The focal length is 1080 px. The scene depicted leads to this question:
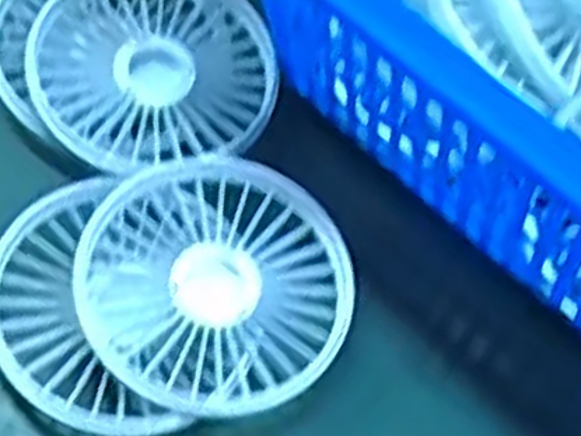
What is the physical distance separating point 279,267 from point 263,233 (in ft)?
0.044

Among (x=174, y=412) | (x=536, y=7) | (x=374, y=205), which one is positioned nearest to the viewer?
(x=174, y=412)

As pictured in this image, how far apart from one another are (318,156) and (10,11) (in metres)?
0.128

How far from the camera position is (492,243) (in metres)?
0.370

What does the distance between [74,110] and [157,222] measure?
2.15 inches

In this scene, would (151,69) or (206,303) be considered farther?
(151,69)

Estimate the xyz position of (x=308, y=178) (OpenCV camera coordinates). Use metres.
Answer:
(0.007, -0.015, 0.410)

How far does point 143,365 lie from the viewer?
0.342 meters

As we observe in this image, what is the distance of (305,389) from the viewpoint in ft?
1.118

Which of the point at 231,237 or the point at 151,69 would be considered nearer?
the point at 231,237

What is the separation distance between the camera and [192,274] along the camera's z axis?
1.164 feet

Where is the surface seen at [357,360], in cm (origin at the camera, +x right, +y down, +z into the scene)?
(2.3, 4.9, 36.6)

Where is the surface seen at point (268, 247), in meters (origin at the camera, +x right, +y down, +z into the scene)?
(-0.008, 0.010, 0.367)

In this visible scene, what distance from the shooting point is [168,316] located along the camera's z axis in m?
0.348

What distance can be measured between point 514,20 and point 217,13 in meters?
0.116

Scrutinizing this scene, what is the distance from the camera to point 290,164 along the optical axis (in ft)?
1.348

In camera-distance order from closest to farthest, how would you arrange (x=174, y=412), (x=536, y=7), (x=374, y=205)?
(x=174, y=412) → (x=536, y=7) → (x=374, y=205)

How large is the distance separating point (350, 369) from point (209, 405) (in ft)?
0.176

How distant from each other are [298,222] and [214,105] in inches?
2.42

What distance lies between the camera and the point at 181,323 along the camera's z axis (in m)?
0.348

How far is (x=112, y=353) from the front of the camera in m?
0.341

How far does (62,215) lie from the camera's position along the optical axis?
372 millimetres

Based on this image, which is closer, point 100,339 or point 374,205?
point 100,339
